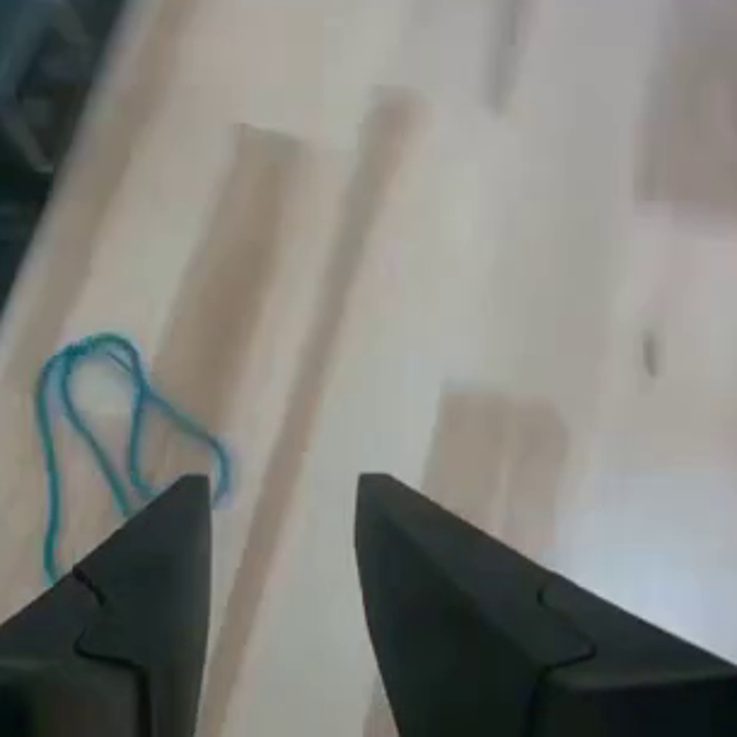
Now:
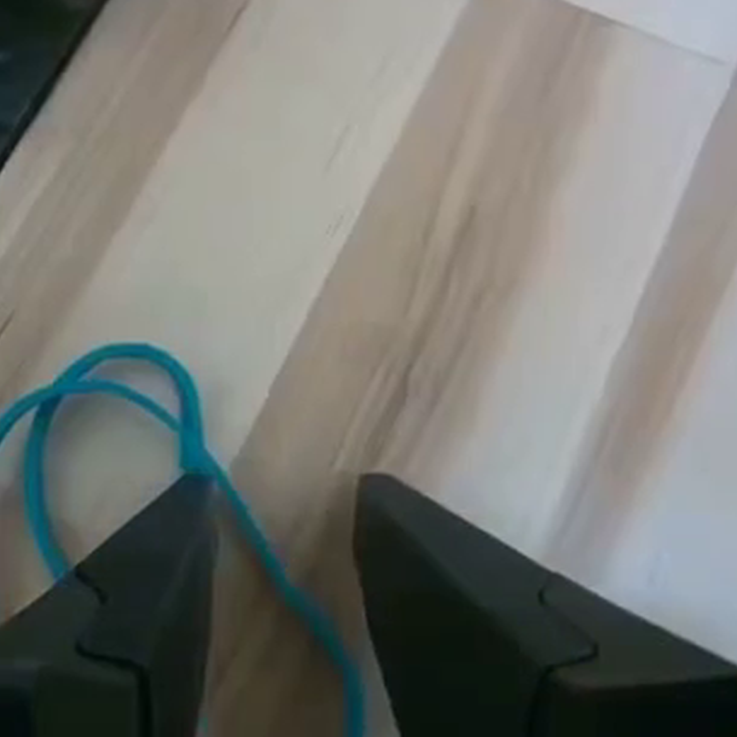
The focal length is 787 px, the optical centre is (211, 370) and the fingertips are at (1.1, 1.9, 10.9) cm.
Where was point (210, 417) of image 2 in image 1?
[142, 362]
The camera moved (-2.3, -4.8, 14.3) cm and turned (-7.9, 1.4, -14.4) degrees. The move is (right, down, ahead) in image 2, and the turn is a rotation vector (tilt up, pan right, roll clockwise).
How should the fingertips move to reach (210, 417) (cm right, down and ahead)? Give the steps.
Same point in image 1: (142, 362)
Lens distortion: small
Corrected for the turn = (142, 362) rotated by (7.9, -1.4, 14.4) degrees = (140, 234)
Disparity in y = 234 - 417 = -183 px
Pixels from centre = 234 - 370 = -136 px
Depth = (focal length × move down - pixels from centre × move ahead) / disparity = (787 × (-4.8) - (-136) × 14.3) / (-183) = (-3777.6 - (-1944.8)) / (-183) = -1832.8 / (-183) = 10.0 cm
Right of the camera = (x - centre x) × depth / focal length = (210 - 211) × 10.0 / 787 = 0.0 cm
Down from the camera = (y - centre y) × depth / focal length = (417 - 370) × 10.0 / 787 = 0.6 cm
From the fingertips = (right, down, depth) - fingertips = (0.0, 0.6, 10.0) - (1.1, 1.9, 10.9) = (-1.1, -1.3, -0.9) cm
Would the fingertips close on that exact spot? maybe
